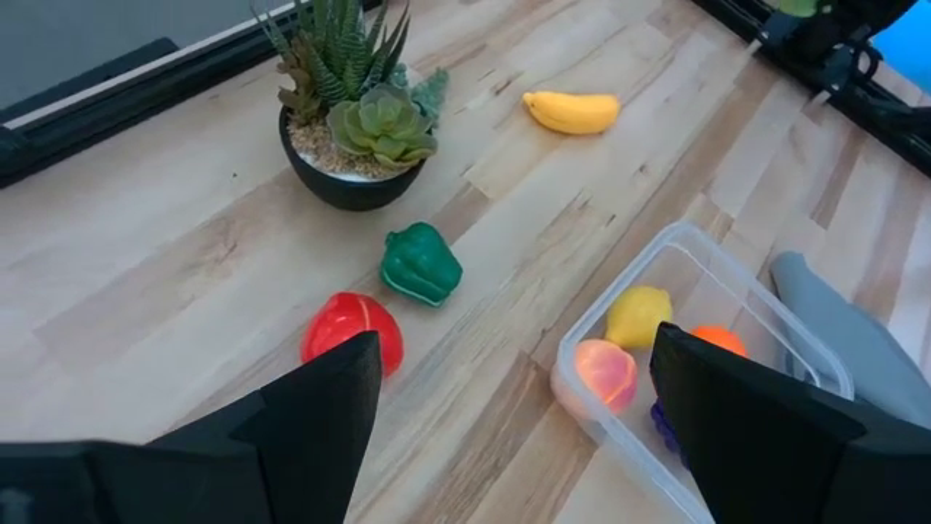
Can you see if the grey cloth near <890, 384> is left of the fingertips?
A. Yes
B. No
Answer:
B
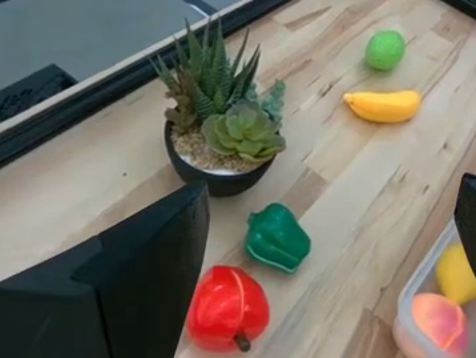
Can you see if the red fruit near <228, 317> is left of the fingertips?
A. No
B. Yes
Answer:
B
